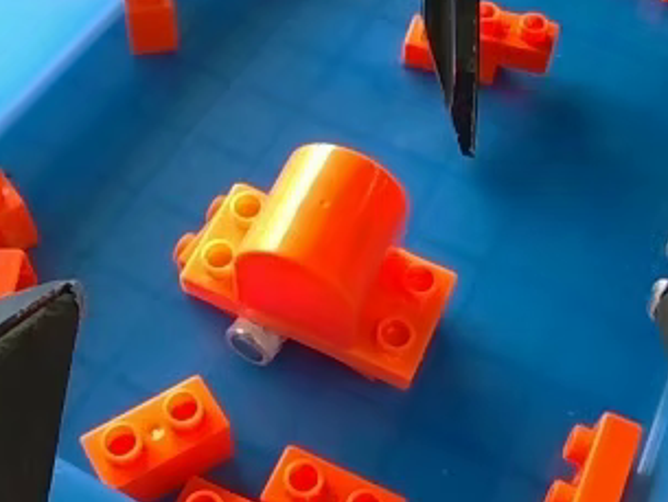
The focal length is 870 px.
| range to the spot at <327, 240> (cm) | 16.3 |
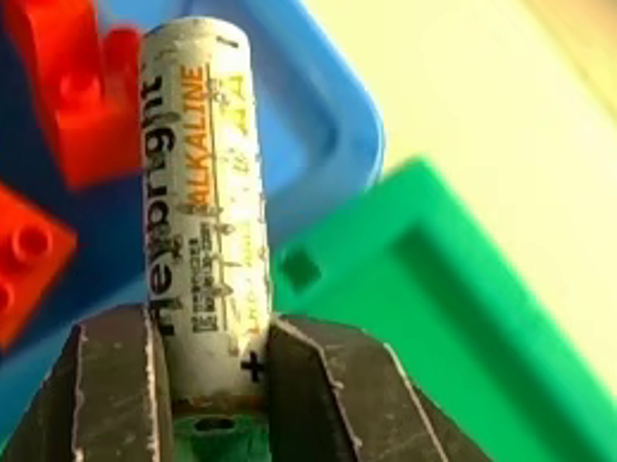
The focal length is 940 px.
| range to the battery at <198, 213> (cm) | 11.6 |
